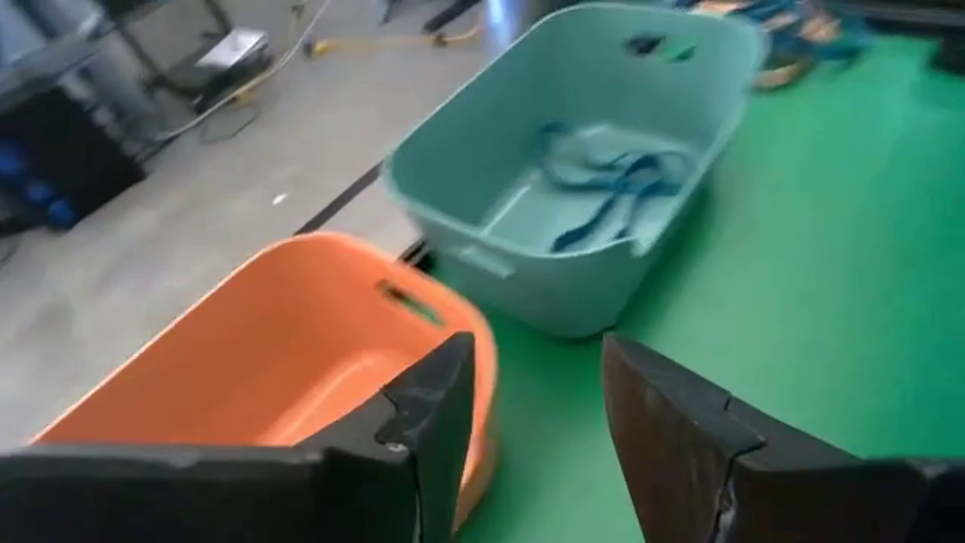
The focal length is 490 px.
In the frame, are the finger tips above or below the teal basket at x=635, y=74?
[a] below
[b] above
[a]

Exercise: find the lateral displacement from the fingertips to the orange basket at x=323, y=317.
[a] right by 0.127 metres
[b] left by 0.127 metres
[b]

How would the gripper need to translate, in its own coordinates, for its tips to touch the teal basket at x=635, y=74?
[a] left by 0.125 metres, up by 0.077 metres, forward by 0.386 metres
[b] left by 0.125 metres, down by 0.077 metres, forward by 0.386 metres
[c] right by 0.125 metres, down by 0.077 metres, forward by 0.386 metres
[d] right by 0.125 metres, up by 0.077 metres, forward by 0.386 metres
[d]

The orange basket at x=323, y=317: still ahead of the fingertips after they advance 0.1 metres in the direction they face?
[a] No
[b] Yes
[b]

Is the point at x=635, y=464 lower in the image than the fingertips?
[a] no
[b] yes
[b]

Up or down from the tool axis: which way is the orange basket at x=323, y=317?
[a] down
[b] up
[a]

